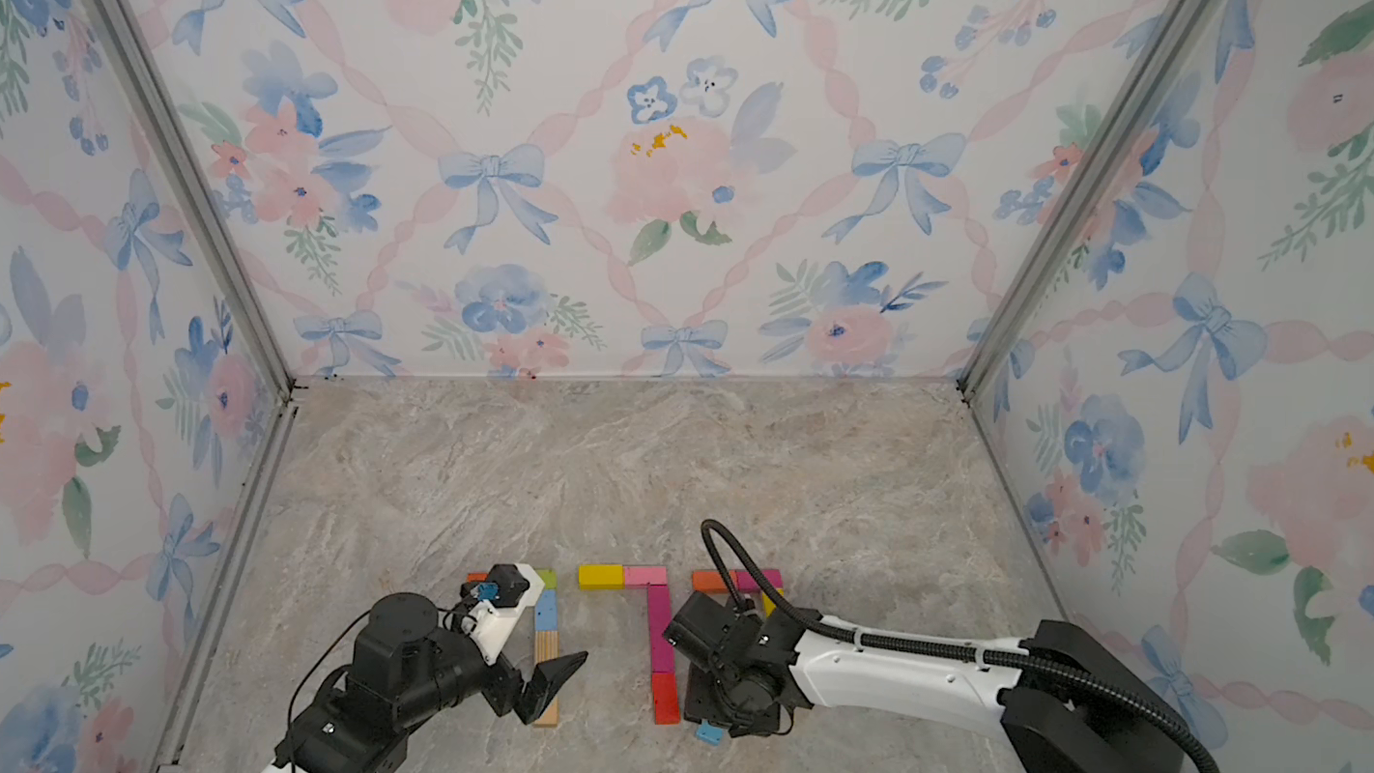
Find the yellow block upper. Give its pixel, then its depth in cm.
(589, 577), 99.4 cm
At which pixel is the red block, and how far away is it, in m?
(664, 686), 0.896 m
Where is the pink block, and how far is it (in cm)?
(636, 576), 99.4 cm
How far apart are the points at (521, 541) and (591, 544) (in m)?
0.102
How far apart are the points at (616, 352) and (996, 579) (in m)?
0.668
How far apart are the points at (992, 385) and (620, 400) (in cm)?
63.3
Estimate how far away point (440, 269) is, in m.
1.107
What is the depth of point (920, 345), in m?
1.222
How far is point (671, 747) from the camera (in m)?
0.859
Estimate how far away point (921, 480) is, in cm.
111.2
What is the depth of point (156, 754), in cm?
89.9
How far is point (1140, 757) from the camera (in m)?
0.463
